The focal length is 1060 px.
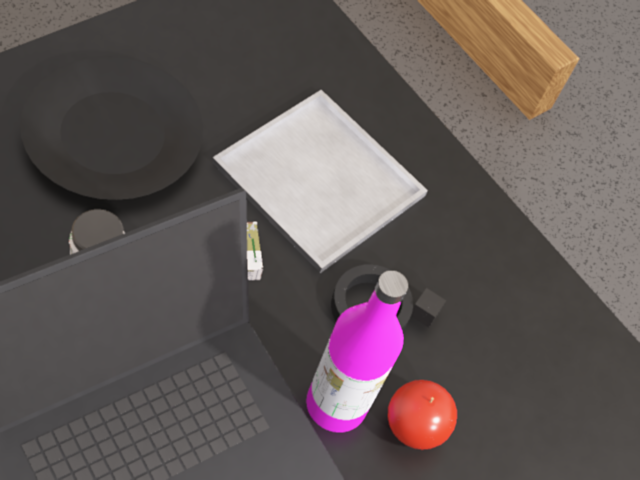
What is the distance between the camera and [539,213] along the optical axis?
2.586 meters

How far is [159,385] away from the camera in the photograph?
1.273 meters

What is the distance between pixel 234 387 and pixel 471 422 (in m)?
0.301

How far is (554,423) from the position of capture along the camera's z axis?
135.4cm

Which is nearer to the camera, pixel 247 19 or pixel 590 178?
pixel 247 19

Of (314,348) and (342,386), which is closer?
(342,386)

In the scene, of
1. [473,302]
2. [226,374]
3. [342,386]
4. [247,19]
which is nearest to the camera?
[342,386]

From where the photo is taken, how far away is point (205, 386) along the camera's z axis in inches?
50.49

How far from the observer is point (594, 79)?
285.9 cm

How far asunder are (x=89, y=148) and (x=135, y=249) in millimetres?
347

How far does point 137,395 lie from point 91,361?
76mm

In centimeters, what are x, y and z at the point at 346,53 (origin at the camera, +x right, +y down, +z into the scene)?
(4.0, -28.5, 162.6)

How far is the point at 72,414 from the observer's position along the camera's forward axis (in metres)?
1.236

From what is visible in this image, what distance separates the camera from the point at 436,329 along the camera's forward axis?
1.396 meters

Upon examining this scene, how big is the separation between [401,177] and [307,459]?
0.452 meters

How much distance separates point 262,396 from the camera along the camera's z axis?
1290 millimetres

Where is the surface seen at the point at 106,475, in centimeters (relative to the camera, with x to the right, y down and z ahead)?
(-24.2, 26.7, 120.5)
